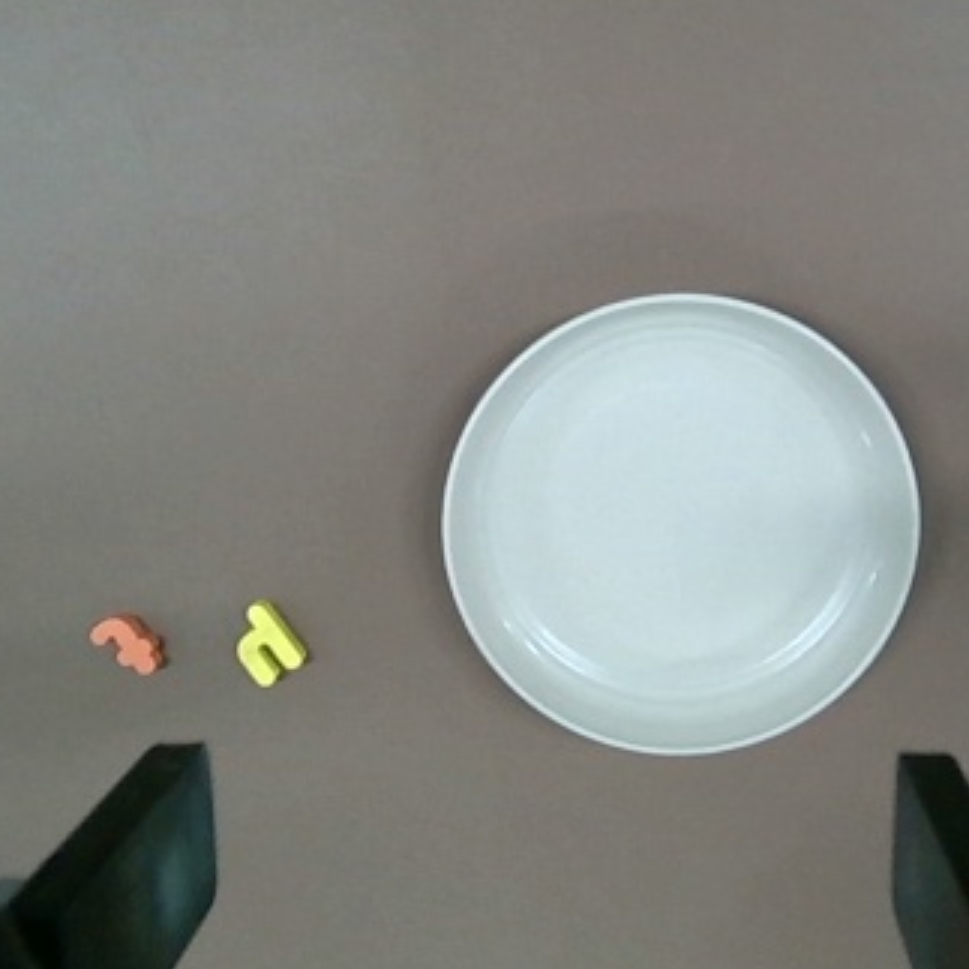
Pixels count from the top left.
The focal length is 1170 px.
fingertips—the plate located at (682,514) distance?
Options: 0.09 meters | 0.18 meters | 0.34 meters | 0.05 meters
0.34 meters

